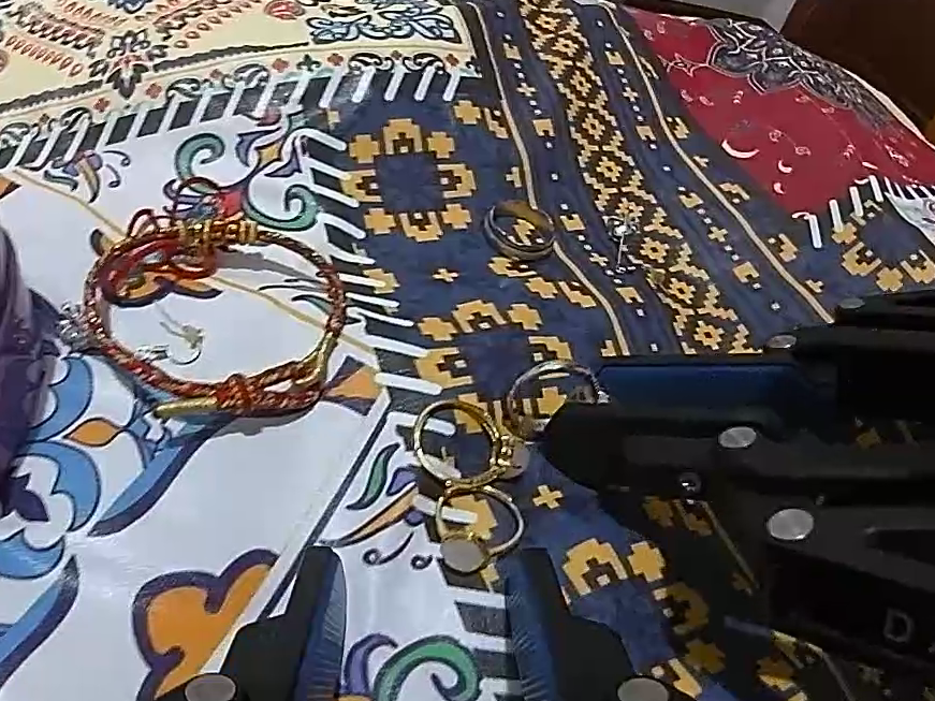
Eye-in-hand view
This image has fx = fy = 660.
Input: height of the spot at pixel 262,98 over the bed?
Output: 1.6 cm
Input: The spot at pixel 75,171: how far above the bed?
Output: 0.0 cm
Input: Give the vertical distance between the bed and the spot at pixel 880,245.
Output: 4.4 cm
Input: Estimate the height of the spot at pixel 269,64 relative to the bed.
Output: 2.3 cm
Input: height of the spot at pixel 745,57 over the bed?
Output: 4.5 cm
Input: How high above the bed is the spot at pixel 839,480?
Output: 5.6 cm
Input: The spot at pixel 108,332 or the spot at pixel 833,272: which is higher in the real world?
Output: The spot at pixel 833,272
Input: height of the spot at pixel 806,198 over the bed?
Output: 3.3 cm
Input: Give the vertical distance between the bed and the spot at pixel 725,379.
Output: 2.8 cm
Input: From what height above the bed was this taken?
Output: 11.7 cm
